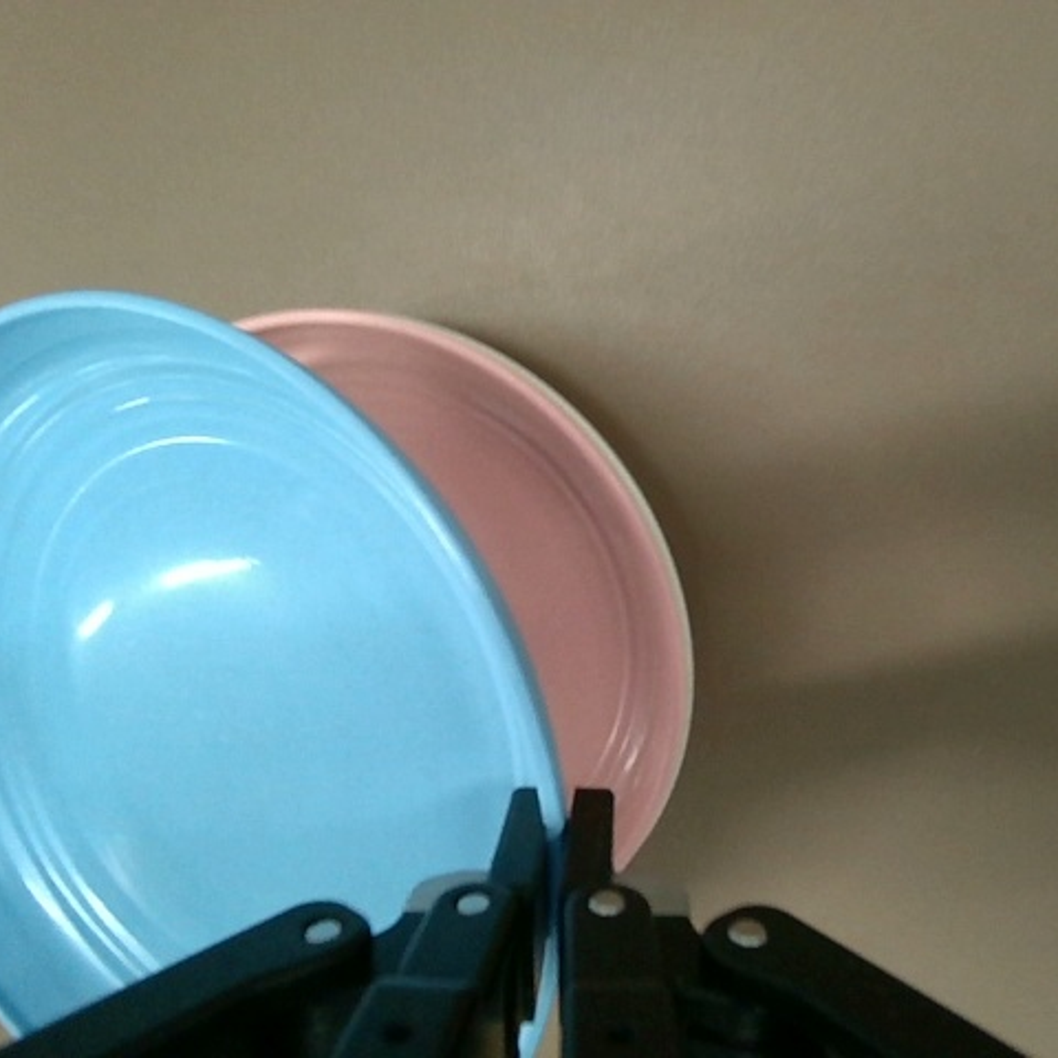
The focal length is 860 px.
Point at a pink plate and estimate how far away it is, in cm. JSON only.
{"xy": [574, 596], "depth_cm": 24.5}
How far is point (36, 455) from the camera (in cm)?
17.2
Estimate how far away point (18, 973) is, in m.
0.186
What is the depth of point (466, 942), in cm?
10.9
